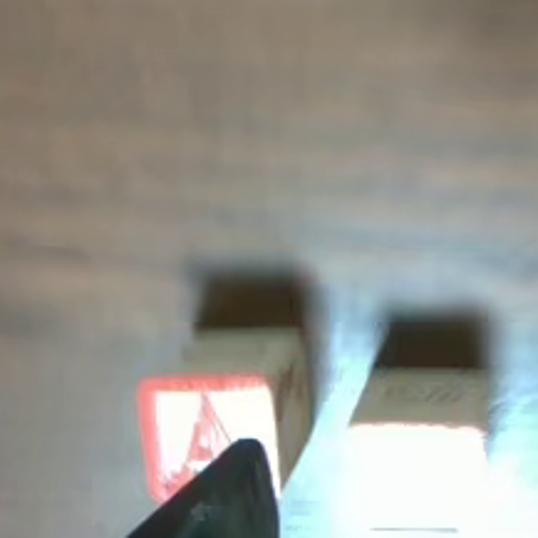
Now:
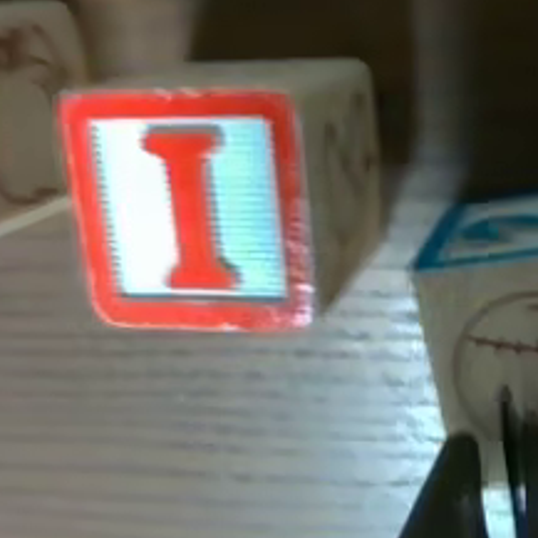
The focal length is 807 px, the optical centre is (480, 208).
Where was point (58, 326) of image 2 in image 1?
hidden
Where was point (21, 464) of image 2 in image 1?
out of view
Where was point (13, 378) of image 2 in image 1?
out of view
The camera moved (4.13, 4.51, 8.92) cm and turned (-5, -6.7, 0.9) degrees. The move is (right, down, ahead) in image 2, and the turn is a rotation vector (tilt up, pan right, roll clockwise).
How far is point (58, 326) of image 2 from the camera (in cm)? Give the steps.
In image 1: hidden, so can't triangulate
Depth ~ 13.7 cm
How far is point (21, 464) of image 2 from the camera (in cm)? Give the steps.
In image 1: out of view, so can't triangulate
Depth ~ 14.6 cm
